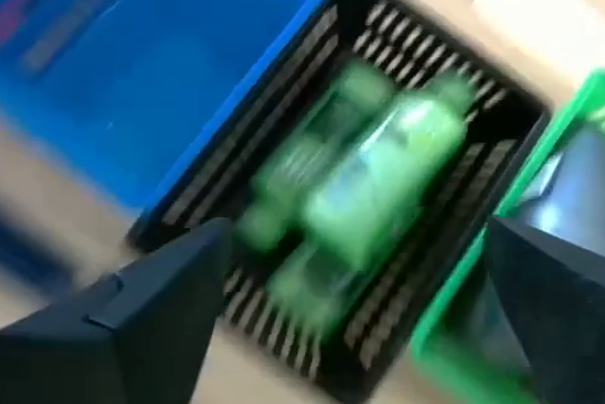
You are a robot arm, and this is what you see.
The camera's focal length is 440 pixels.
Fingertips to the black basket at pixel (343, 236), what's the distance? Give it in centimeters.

7.6 cm.

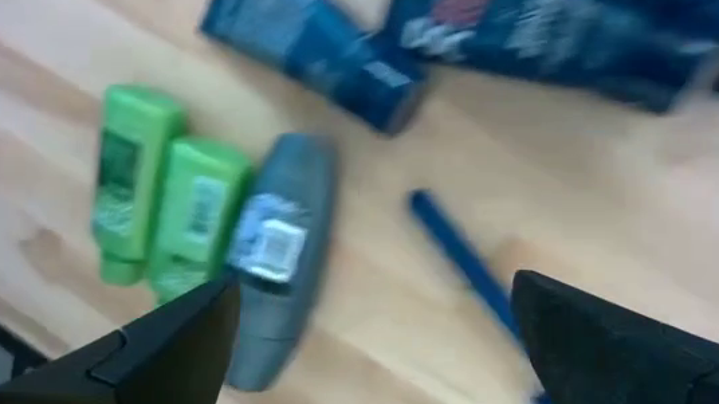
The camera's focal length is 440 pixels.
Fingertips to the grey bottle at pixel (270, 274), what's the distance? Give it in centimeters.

8.4 cm.

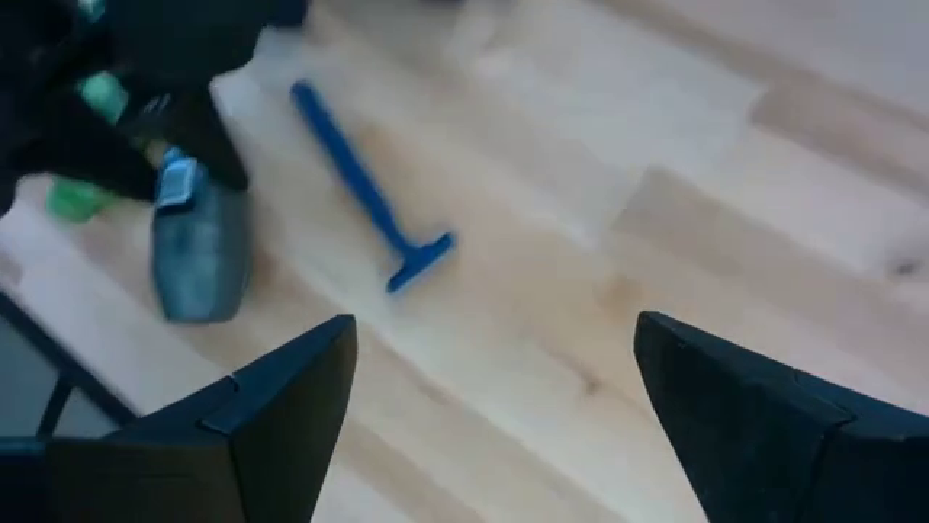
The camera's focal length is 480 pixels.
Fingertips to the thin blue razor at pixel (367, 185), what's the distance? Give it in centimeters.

13.5 cm.

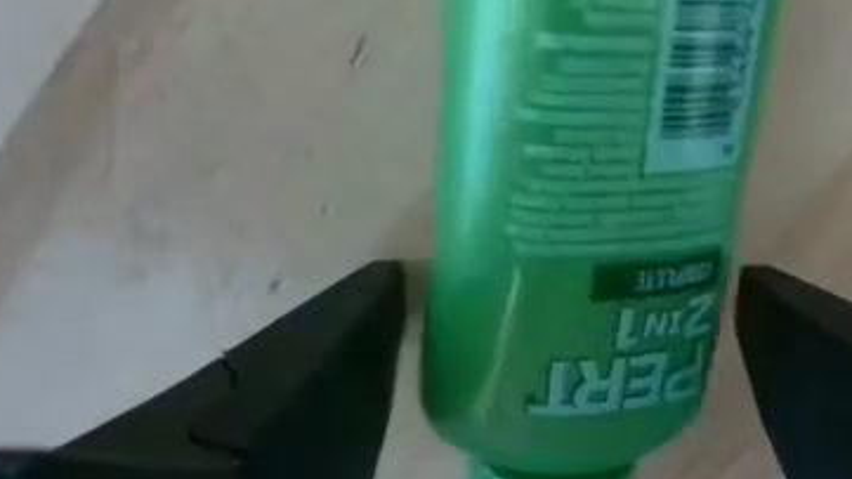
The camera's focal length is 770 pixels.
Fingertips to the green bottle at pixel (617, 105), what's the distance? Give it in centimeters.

4.0 cm.

